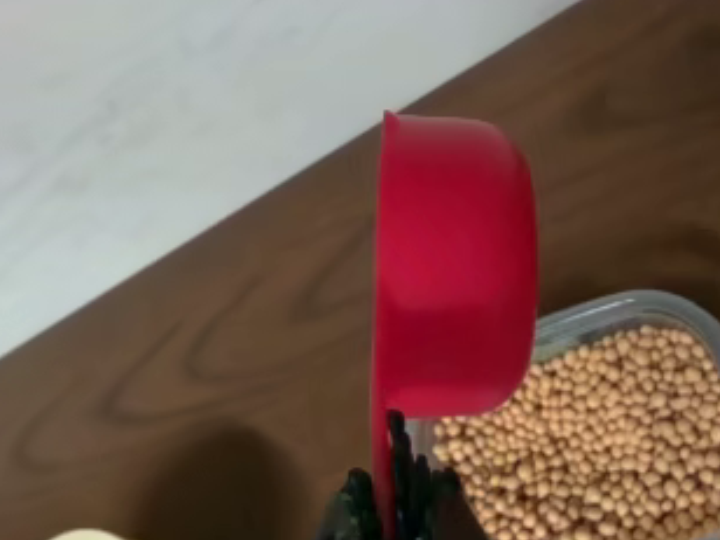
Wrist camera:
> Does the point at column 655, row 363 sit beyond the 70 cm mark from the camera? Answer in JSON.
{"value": false}
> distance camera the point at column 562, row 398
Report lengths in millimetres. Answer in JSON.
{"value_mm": 356}
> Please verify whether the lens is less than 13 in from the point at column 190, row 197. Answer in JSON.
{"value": false}
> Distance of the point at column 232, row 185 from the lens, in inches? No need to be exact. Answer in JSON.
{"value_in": 22}
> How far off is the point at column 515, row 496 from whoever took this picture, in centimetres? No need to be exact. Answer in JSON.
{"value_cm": 35}
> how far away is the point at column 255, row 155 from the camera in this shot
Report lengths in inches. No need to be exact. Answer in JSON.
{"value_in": 22}
